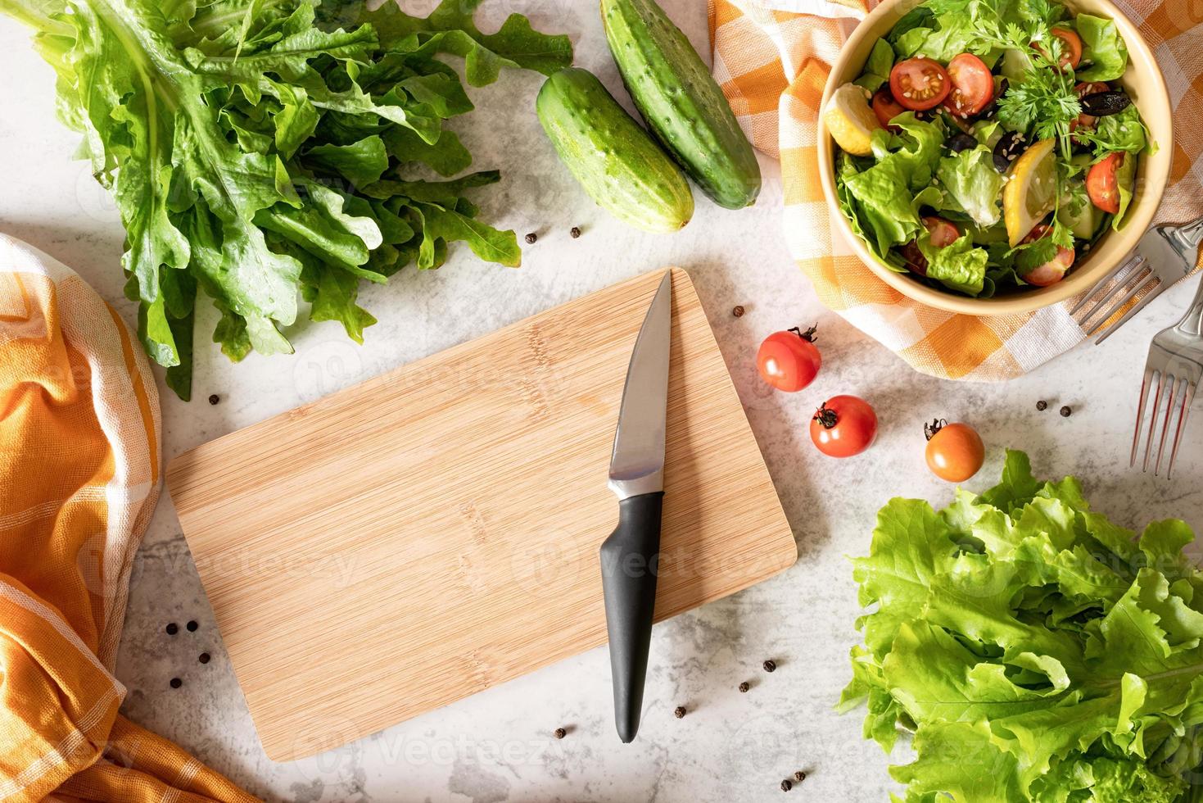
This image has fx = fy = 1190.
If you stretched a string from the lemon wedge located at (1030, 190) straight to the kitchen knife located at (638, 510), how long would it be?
Roughly 20.6 cm in a straight line.
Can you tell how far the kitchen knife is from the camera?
Around 51.5 cm.
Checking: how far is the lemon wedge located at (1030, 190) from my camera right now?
Somewhere near 46.0 cm.
